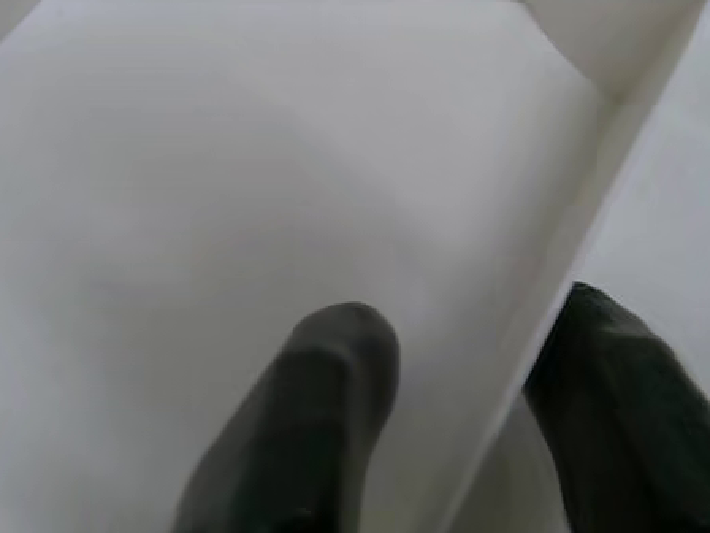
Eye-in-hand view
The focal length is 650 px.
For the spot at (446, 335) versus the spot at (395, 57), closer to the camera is the spot at (446, 335).
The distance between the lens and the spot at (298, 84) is 15.1 cm.
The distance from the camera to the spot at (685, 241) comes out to 13.0 cm.
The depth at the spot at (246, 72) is 15.3 cm.
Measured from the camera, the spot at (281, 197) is 13.7 cm away.
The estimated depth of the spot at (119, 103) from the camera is 15.0 cm.
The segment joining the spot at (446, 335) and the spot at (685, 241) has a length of 5.7 cm.
